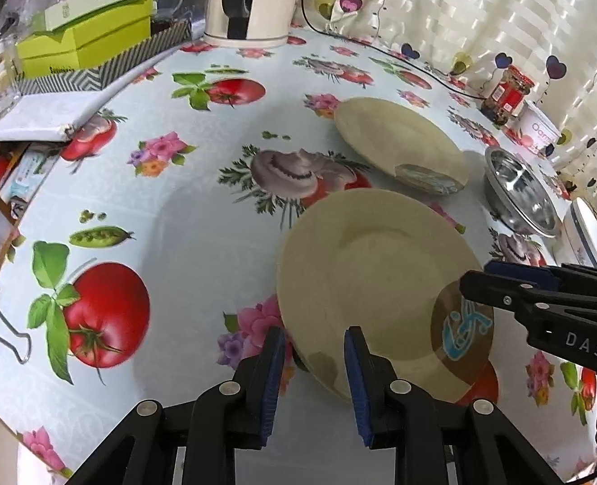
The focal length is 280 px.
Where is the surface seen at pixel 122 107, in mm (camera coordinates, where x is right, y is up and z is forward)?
(-189, 149, 228)

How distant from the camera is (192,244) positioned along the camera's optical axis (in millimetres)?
166

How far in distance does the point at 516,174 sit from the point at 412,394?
0.33m

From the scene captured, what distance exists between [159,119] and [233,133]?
8.2 cm

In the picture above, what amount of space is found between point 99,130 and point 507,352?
419 millimetres

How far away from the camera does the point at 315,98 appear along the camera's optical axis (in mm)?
284

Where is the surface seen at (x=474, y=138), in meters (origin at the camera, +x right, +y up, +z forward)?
(0.261, 0.163, 0.337)

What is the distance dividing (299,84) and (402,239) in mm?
236

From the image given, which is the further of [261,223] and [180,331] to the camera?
[261,223]

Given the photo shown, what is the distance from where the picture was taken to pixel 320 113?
0.877 ft

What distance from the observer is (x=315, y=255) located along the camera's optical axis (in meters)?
0.14

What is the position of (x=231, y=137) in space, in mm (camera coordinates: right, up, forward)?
(-58, 92, 224)

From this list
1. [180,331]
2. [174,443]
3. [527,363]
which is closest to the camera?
[174,443]

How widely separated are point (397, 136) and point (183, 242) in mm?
230

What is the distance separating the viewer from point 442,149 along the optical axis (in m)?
0.26

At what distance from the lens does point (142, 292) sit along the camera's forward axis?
0.472ft

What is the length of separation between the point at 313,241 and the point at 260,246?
4.1 cm

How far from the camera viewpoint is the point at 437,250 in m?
0.17

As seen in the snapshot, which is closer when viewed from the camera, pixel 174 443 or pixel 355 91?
pixel 174 443

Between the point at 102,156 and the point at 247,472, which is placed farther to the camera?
the point at 102,156

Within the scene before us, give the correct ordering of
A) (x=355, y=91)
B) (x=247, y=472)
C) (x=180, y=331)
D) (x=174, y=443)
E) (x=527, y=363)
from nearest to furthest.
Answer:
(x=174, y=443) → (x=247, y=472) → (x=180, y=331) → (x=527, y=363) → (x=355, y=91)

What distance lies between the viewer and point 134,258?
15.4cm

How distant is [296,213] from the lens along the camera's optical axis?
192mm
